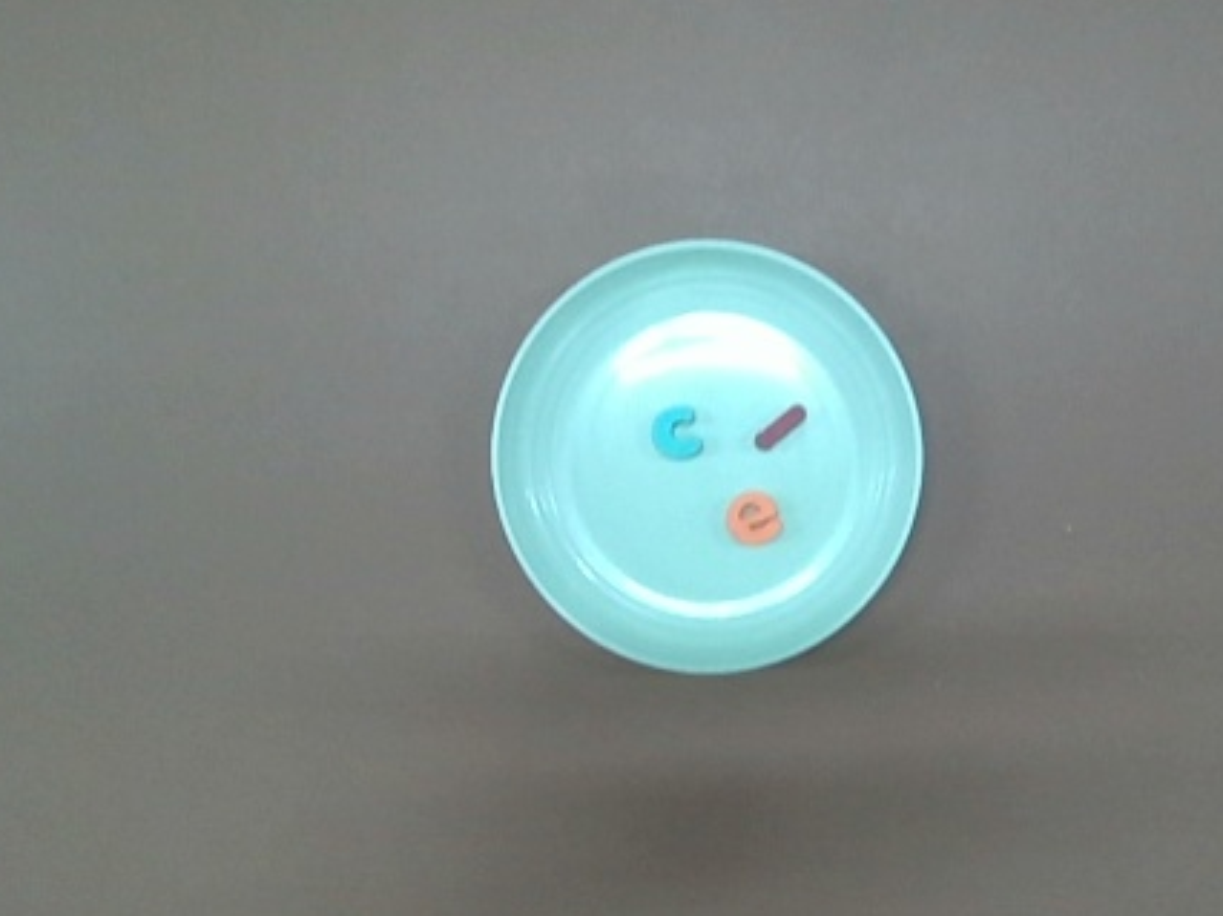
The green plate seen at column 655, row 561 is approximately 198 mm in width.
